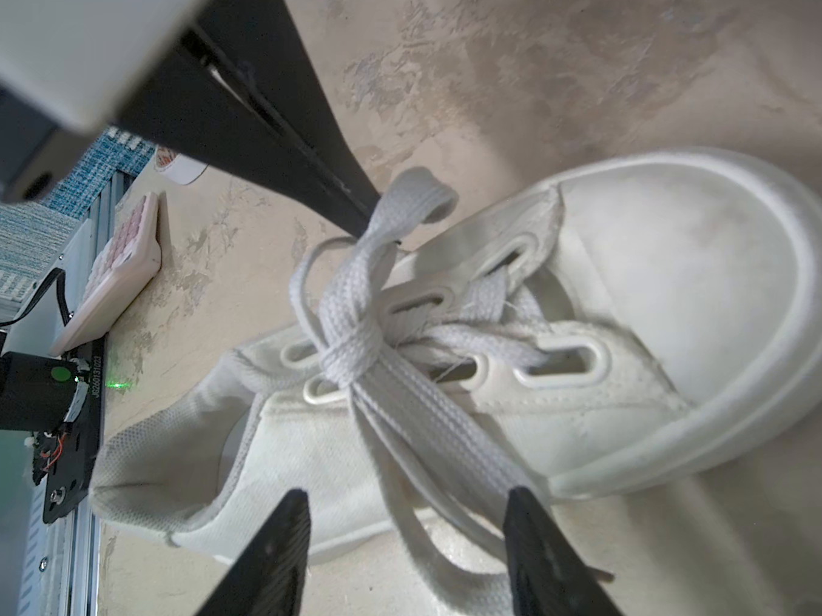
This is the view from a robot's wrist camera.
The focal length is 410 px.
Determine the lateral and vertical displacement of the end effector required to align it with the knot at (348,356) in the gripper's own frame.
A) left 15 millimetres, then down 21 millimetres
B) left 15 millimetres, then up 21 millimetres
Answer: B
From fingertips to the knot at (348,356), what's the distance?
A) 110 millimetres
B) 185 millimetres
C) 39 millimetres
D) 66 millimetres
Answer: C
